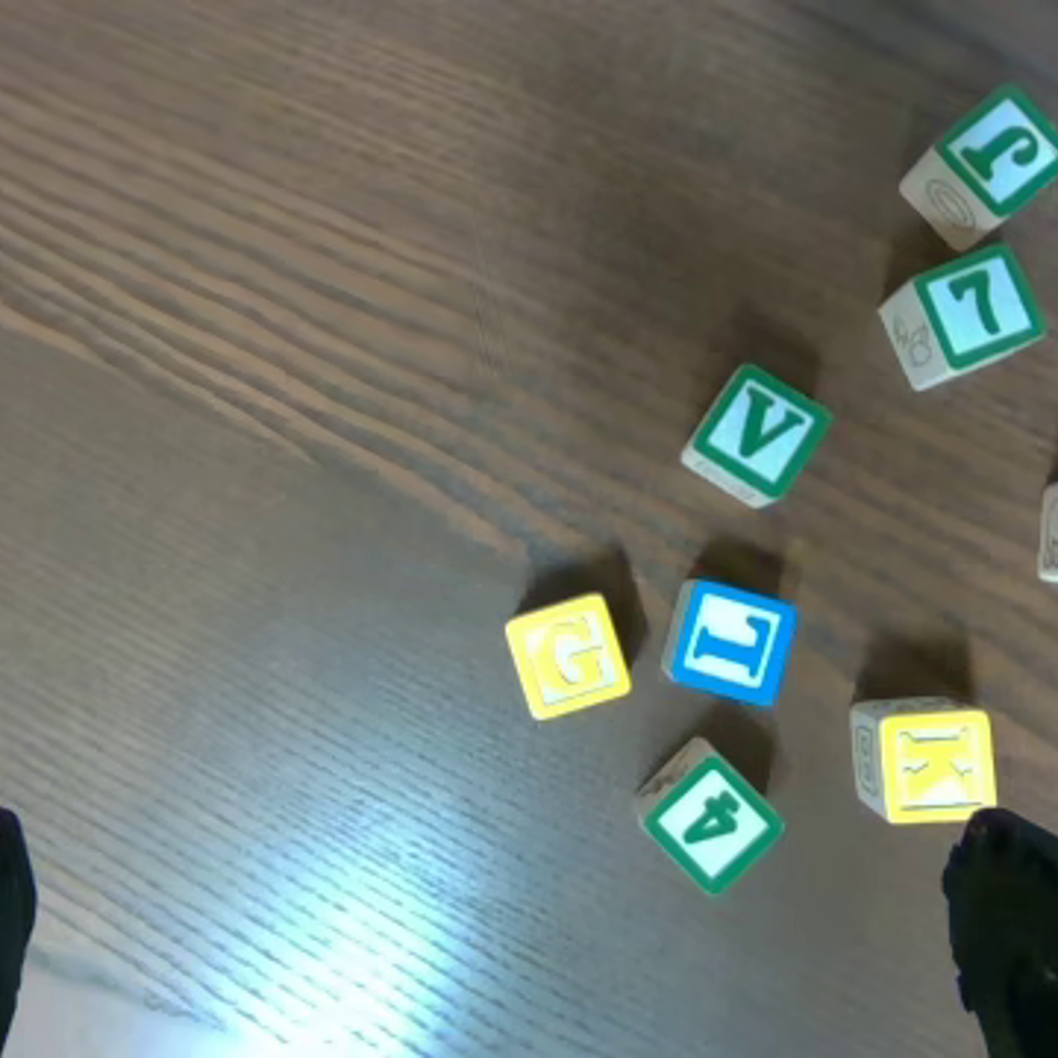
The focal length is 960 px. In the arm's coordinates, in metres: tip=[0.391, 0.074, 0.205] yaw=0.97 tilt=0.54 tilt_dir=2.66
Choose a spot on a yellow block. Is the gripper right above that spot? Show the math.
Yellow block: pixel (562, 636)
Spot straight below the gripper: (519, 695)
Error right in the image ≈ 0.013 m
Error up in the image ≈ 0.017 m
Image right, in the arm's axes = (cos(yaw), sin(yaw)) = (cos(0.97), sin(0.97)) = (0.565, 0.825)
Image up, in the arm's axes = (-sin(yaw), cos(yaw)) = (-0.825, 0.565)
Move = error right × image right + error up × image up = 0.013 × (0.565, 0.825) + 0.017 × (-0.825, 0.565) = (-0.007, 0.020) m
Target = tip + move = (0.391, 0.074) + (-0.007, 0.020) = (0.384, 0.094) m
Distance to move = √((-0.007)² + 0.020²) = 0.021 m
Lined up (within 0.02 m)? 0.021 ≥ 0.02, so no
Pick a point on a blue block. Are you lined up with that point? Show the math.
Blue block: pixel (730, 633)
Spot straight below the gripper: (519, 695)
Error right in the image ≈ 0.060 m
Error up in the image ≈ 0.018 m
Image right, in the arm's axes = (cos(yaw), sin(yaw)) = (cos(0.97), sin(0.97)) = (0.565, 0.825)
Image up, in the arm's axes = (-sin(yaw), cos(yaw)) = (-0.825, 0.565)
Move = error right × image right + error up × image up = 0.060 × (0.565, 0.825) + 0.018 × (-0.825, 0.565) = (0.019, 0.060) m
Target = tip + move = (0.391, 0.074) + (0.019, 0.060) = (0.410, 0.134) m
Distance to move = √(0.019² + 0.060²) = 0.063 m
Lined up (within 0.02 m)? 0.063 ≥ 0.02, so no
